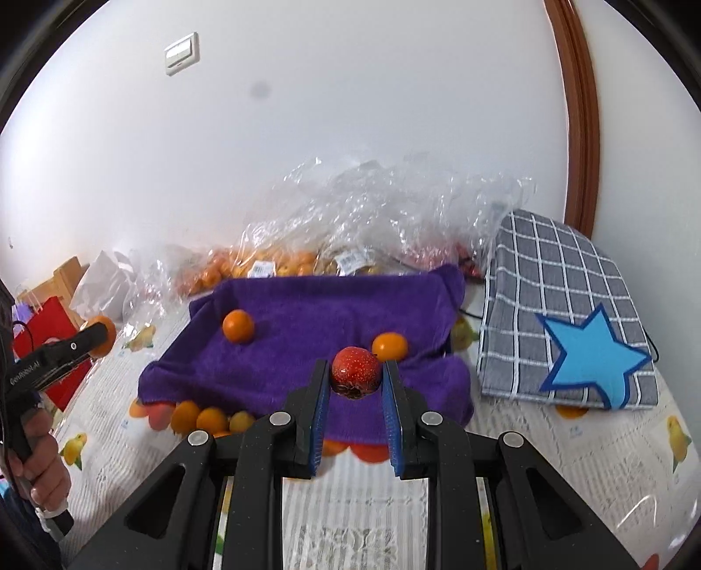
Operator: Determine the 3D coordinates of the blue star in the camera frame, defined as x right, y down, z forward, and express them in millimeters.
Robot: (253, 32, 243)
